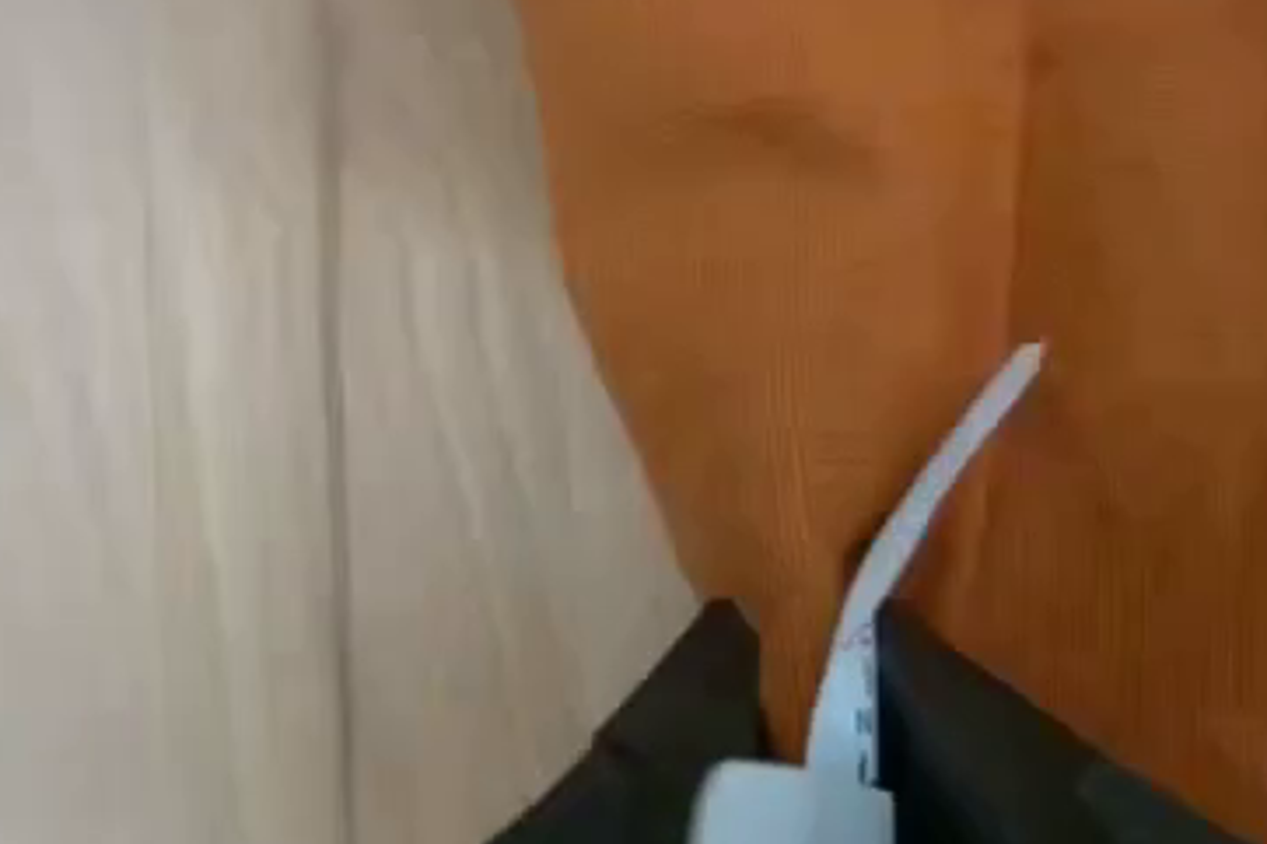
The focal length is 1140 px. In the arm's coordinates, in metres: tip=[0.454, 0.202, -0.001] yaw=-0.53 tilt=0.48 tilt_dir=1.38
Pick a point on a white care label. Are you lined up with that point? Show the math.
White care label: pixel (761, 831)
Going straight down, the gripper lands at: (819, 635)
Error right in the picture ≈ -0.001 m
Error up in the picture ≈ -0.010 m
Picture right, in the arm's axes = (cos(yaw), sin(yaw)) = (cos(-0.53), sin(-0.53)) = (0.863, -0.506)
Picture up, in the arm's axes = (-sin(yaw), cos(yaw)) = (0.506, 0.863)
Move = error right * picture right + error up * picture up = -0.001 * (0.863, -0.506) + (-0.010) * (0.506, 0.863) = (-0.006, -0.008) m
New position = tip + move = (0.454, 0.202) + (-0.006, -0.008) = (0.448, 0.194) m
Length of the move = sqrt((-0.006)^2 + (-0.008)^2) = 0.010 m
Lined up (within 0.02 m)? 0.010 < 0.02, so yes
